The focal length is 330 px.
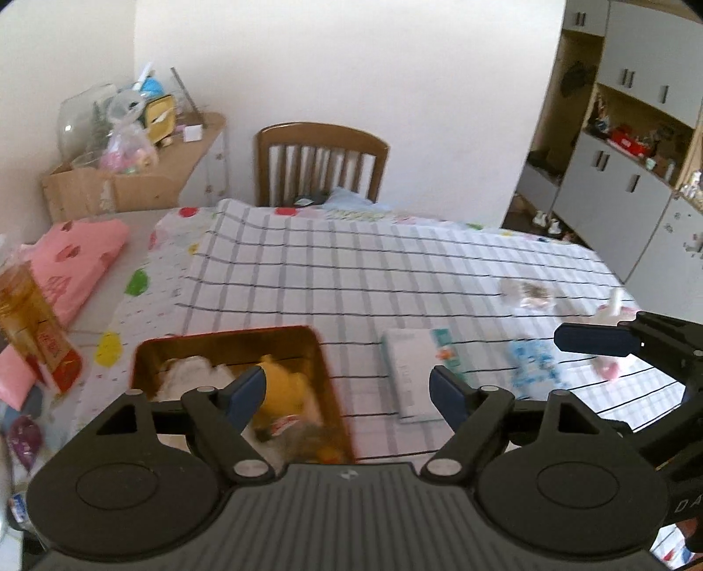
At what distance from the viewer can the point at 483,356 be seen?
0.39m

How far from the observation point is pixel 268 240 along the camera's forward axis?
0.51 meters

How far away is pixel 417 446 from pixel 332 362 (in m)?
0.13

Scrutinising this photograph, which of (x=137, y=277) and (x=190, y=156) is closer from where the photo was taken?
(x=137, y=277)

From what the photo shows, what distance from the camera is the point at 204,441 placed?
69 mm

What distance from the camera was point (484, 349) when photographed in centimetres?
40.3

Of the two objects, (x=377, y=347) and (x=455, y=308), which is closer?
(x=377, y=347)

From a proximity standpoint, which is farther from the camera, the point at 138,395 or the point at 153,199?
the point at 153,199

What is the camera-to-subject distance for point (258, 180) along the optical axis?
1.13m

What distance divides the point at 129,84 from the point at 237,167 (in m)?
0.55

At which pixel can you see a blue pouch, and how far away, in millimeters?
[534,363], 380 millimeters

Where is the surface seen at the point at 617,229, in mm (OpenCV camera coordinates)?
(1965, -463, 1763)

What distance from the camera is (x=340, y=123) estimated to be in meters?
1.09

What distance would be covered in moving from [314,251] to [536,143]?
10.470 feet

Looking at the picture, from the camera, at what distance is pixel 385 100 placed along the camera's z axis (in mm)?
1045

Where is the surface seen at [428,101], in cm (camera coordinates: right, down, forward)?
(30.0, -71.8, 106.1)

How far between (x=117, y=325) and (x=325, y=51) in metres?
1.04

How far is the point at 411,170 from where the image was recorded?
1.26 meters
